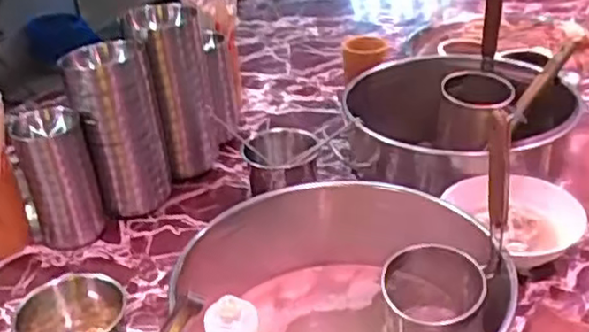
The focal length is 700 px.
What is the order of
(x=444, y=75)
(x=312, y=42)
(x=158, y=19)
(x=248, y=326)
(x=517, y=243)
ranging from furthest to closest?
(x=312, y=42) → (x=444, y=75) → (x=158, y=19) → (x=517, y=243) → (x=248, y=326)

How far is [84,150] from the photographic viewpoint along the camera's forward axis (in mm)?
956

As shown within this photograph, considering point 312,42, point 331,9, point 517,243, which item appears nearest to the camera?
point 517,243

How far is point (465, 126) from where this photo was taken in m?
1.158

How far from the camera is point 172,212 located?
3.429 feet

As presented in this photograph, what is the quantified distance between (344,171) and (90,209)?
380 mm

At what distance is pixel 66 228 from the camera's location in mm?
962

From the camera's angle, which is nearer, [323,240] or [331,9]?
[323,240]

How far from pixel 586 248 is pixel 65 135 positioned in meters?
0.694

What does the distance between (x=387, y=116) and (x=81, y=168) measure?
0.511 meters

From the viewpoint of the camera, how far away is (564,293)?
82.6 centimetres

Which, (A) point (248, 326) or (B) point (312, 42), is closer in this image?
(A) point (248, 326)

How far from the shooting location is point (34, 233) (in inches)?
39.65

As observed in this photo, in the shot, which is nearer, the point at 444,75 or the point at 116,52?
the point at 116,52

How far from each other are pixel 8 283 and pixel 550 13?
131.6 centimetres

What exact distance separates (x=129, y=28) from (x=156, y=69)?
71mm

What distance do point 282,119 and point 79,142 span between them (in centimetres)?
44.2

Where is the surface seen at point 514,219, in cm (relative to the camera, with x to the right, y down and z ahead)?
(28.0, 6.8, 88.9)

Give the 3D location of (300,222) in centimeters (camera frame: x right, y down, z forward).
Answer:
(0.7, 7.3, 90.1)

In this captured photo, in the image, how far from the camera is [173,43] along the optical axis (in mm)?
1033

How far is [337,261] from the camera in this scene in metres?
0.936

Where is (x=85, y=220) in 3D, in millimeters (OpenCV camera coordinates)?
(-290, 75, 973)

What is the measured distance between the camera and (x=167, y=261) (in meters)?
0.942
